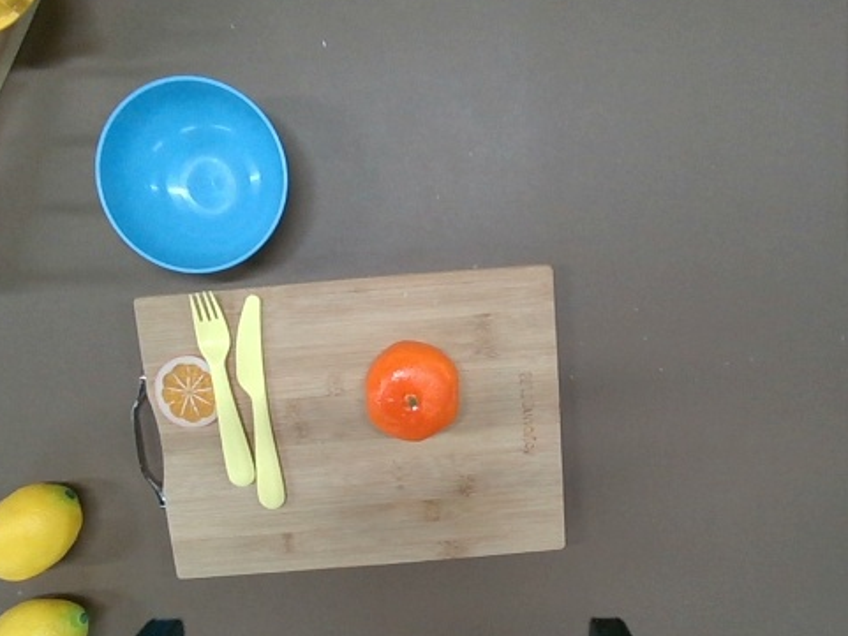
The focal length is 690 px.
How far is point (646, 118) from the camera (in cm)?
52.7
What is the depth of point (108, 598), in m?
0.59
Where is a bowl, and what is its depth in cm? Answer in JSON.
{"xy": [189, 164], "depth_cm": 51.0}
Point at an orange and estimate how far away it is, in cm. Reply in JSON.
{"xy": [413, 377], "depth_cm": 48.7}
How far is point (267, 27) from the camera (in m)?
0.51
